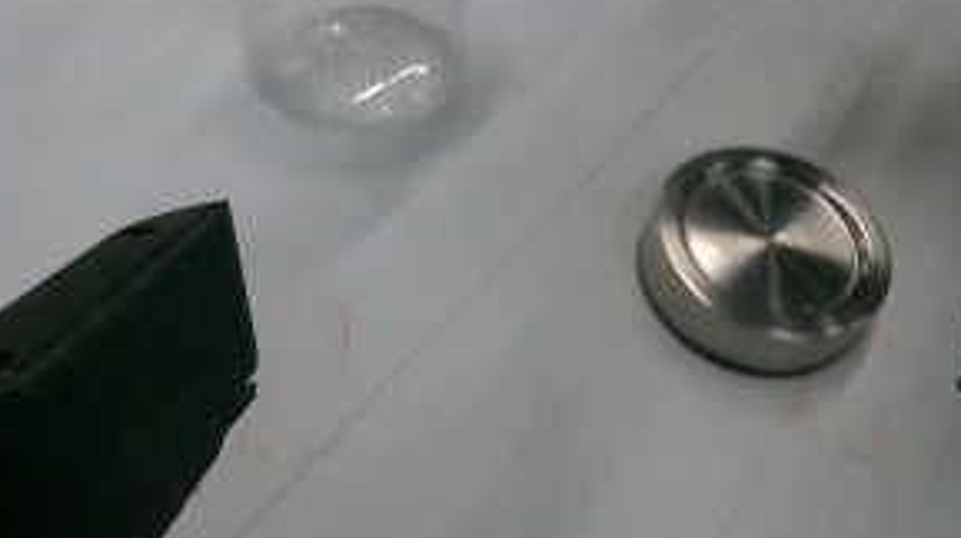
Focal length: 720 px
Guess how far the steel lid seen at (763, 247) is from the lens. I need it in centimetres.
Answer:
21.1 cm
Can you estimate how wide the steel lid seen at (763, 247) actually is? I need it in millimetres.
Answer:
66 mm
